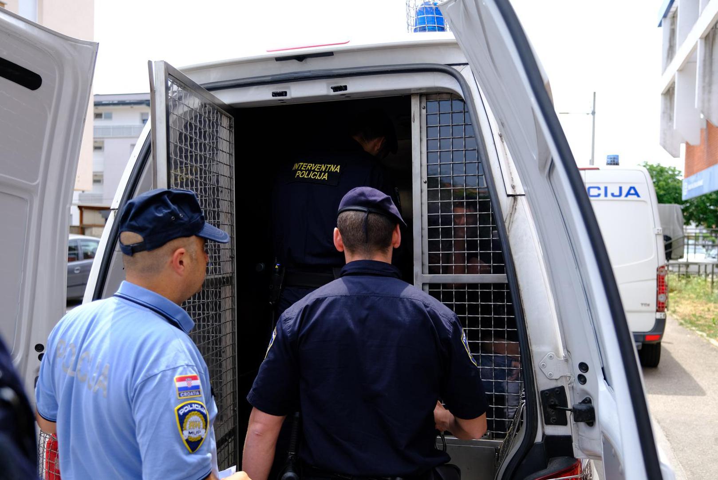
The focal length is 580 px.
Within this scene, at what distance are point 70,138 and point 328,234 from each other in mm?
1384

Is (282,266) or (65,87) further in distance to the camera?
(282,266)

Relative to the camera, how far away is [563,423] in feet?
6.69

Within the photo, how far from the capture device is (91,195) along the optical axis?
5241 centimetres

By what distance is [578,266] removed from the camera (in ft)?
4.58

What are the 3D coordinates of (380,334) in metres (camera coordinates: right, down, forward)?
(0.07, 0.31, 1.89)

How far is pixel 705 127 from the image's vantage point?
17906mm

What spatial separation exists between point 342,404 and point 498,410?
1018mm

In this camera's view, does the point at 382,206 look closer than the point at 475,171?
Yes

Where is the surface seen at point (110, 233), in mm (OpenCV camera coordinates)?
(-1141, -30, 2678)

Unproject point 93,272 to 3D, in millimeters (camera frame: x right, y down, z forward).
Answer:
(-1214, 147, 2670)

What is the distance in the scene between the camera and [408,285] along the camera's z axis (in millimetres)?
2027

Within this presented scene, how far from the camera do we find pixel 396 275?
2076 mm

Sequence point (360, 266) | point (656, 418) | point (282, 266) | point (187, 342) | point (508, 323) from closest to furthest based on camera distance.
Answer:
point (187, 342) → point (360, 266) → point (508, 323) → point (282, 266) → point (656, 418)

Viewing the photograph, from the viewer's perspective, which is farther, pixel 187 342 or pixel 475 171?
pixel 475 171

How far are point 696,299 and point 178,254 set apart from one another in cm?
1710

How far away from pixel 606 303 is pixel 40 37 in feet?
6.32

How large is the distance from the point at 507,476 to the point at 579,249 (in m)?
1.19

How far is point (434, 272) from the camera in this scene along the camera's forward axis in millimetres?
2717

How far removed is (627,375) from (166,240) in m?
1.16

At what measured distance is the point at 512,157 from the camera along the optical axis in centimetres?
164

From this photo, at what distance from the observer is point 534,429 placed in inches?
81.4

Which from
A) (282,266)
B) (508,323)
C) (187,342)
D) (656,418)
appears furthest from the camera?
(656,418)
